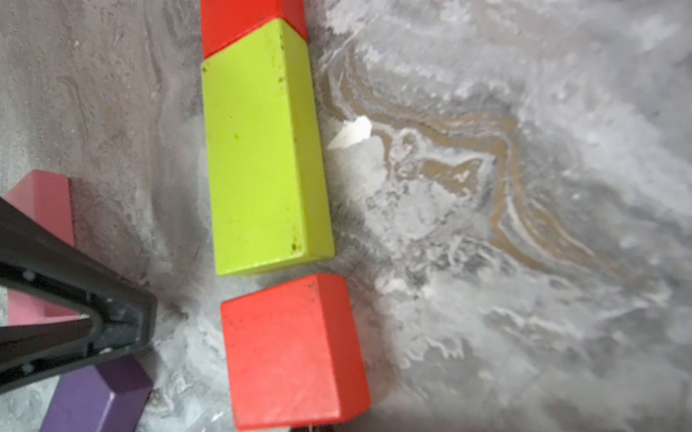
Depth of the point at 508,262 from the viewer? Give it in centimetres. 8.5
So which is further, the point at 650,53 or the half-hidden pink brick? half-hidden pink brick
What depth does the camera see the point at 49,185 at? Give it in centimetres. 15.6
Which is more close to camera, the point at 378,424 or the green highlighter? Not visible.
